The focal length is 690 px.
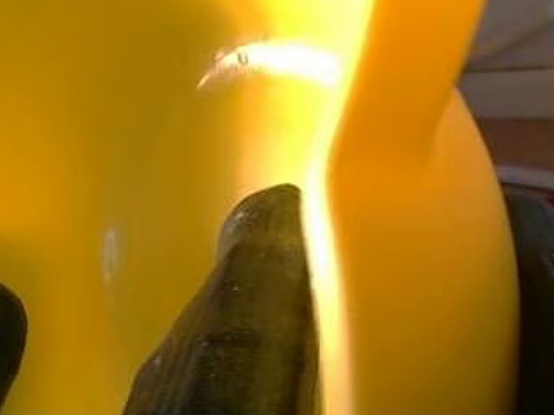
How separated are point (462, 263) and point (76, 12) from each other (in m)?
0.089

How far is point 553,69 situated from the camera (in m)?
0.383

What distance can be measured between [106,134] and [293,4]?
54 mm

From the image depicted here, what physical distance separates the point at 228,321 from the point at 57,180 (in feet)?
0.303

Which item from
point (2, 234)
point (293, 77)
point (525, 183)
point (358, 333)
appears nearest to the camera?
point (358, 333)

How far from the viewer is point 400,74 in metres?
0.057

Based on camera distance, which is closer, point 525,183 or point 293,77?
point 293,77

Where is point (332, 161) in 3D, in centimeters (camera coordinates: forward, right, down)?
(5.7, 0.5, -0.4)

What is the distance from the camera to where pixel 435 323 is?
0.061 meters

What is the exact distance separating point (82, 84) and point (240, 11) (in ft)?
0.118

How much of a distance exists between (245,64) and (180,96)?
0.018m

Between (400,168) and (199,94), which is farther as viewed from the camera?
(199,94)

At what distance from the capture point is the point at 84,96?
0.451 ft

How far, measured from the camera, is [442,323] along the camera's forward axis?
2.43 inches

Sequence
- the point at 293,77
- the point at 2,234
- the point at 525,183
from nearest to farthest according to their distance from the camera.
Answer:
the point at 293,77 < the point at 2,234 < the point at 525,183

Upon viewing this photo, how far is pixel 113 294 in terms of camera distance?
0.506 ft

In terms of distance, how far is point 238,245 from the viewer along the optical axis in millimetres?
74

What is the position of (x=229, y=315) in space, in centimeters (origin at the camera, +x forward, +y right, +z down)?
(6.4, -0.4, 1.0)

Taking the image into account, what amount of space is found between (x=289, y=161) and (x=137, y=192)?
4.2 centimetres

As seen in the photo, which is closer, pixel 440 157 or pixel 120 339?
pixel 440 157

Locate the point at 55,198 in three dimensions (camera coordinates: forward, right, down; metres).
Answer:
(0.146, -0.046, -0.002)

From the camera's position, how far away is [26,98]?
133 millimetres

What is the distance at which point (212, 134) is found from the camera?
5.42 inches
